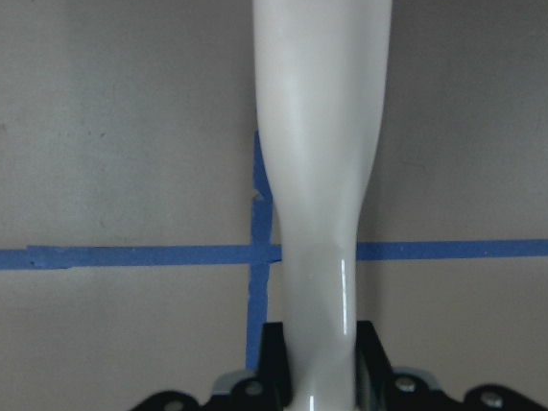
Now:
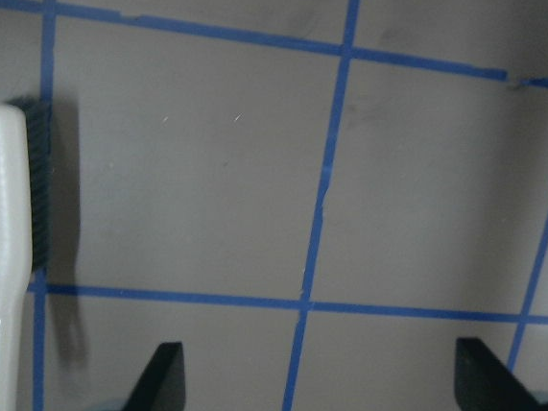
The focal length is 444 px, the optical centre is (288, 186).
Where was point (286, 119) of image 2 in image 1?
out of view
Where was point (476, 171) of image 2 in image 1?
out of view
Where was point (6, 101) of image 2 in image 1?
out of view
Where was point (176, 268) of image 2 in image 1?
[495, 199]
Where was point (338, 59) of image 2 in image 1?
out of view
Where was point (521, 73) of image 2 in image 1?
out of view
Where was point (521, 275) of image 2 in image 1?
out of view
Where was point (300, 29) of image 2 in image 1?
out of view
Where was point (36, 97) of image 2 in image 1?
out of view
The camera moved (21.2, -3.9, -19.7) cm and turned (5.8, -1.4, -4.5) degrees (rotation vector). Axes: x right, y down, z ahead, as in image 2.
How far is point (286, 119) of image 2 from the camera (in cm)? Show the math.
Same point in image 1: out of view, so can't triangulate
Estimated depth ≈ 39.5 cm
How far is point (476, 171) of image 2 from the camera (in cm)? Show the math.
Same point in image 1: out of view, so can't triangulate
Estimated depth ≈ 42.7 cm
